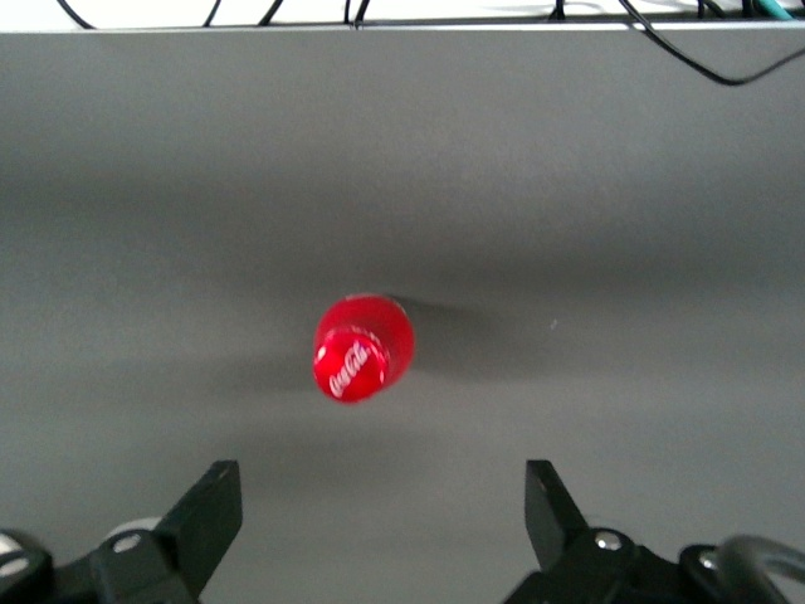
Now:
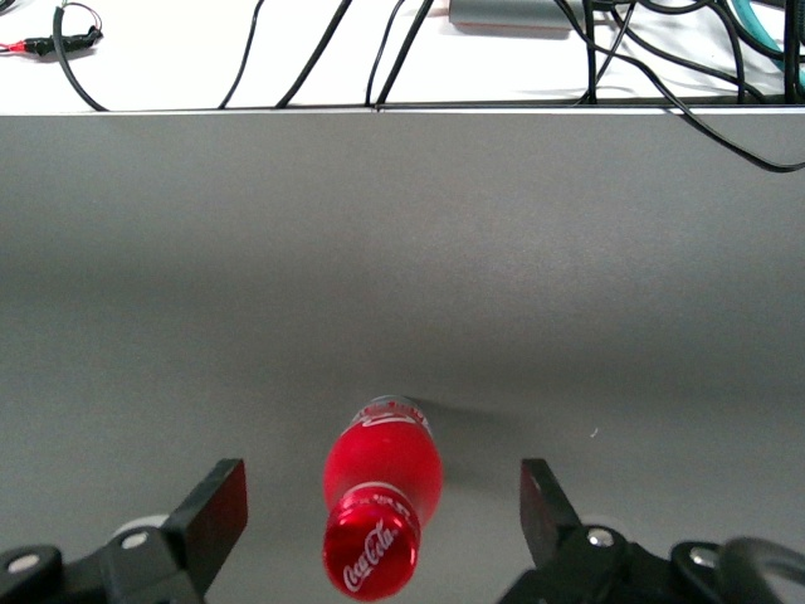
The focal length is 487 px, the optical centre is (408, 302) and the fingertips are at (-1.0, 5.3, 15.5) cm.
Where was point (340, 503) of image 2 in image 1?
[325, 339]
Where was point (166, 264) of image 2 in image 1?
[162, 178]
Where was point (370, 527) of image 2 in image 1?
[348, 347]
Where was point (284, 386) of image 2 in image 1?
[278, 286]
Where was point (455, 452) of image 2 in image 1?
[432, 342]
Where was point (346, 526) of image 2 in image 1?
[330, 349]
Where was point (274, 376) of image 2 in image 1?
[268, 278]
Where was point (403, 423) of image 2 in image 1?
[380, 300]
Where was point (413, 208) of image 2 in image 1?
[391, 122]
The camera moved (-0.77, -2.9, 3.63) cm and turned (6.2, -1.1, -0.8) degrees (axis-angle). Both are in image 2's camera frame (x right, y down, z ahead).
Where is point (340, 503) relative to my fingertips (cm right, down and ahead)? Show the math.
Match in image 1: (325, 339)
Lens distortion: small
Without the rotation = (325, 339) rotated by (-6.2, 1.1, 0.8) degrees = (333, 391)
Parallax in y = 391 - 503 = -112 px
Pixels from centre = 391 - 302 = 89 px
Depth = (focal length · move down - pixels from centre · move ahead) / parallax = (487 · (-2.9) - 89 · 3.63) / (-112) = (-1412.3 - 323.07) / (-112) = -1735.37 / (-112) = 15.5 cm
Right of the camera = (x - centre x) · depth / focal length = (340 - 408) · 15.5 / 487 = -2.2 cm
Down from the camera = (y - centre y) · depth / focal length = (503 - 302) · 15.5 / 487 = 6.4 cm
Offset = (right, down, depth) - fingertips = (-2.2, 6.4, 15.5) - (-1.0, 5.3, 15.5) = (-1.2, 1.1, 0.0) cm
If I closed now, would that point be between the fingertips? maybe
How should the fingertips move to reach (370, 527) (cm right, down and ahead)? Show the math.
Match in image 1: (348, 347)
Lens distortion: small
Without the rotation = (348, 347) rotated by (-6.2, 1.1, 0.8) degrees = (356, 400)
Parallax in y = 400 - 527 = -127 px
Pixels from centre = 400 - 302 = 98 px
Depth = (focal length · move down - pixels from centre · move ahead) / parallax = (487 · (-2.9) - 98 · 3.63) / (-127) = (-1412.3 - 355.74) / (-127) = -1768.04 / (-127) = 13.9 cm
Right of the camera = (x - centre x) · depth / focal length = (370 - 408) · 13.9 / 487 = -1.1 cm
Down from the camera = (y - centre y) · depth / focal length = (527 - 302) · 13.9 / 487 = 6.4 cm
Offset = (right, down, depth) - fingertips = (-1.1, 6.4, 13.9) - (-1.0, 5.3, 15.5) = (-0.1, 1.1, -1.6) cm
If I closed now, would that point be between the fingertips? yes
